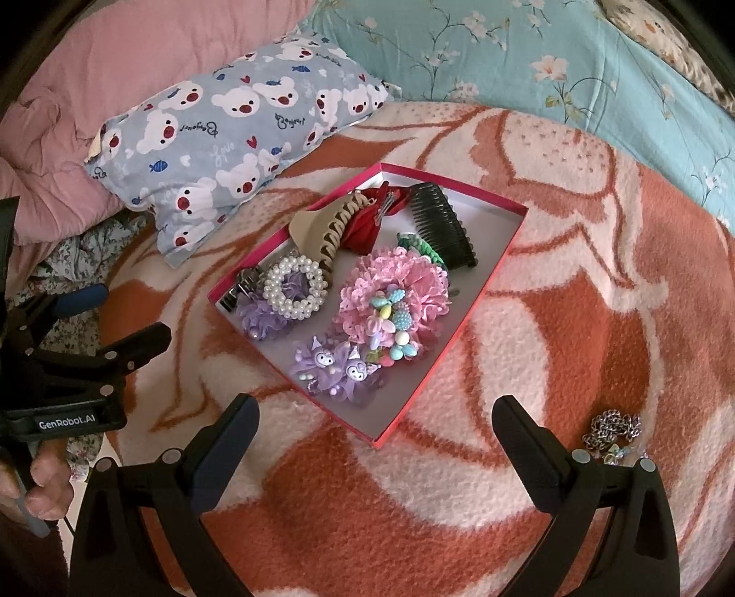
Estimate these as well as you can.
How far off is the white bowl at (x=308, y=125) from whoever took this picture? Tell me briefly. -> There isn't a white bowl in this view.
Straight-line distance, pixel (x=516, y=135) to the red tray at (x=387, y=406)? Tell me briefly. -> Approximately 0.453 m.
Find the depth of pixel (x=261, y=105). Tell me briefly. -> It's about 0.322 m away.
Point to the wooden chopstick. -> There isn't a wooden chopstick in this view.
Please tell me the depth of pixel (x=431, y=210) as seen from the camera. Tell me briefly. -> Roughly 0.296 m.
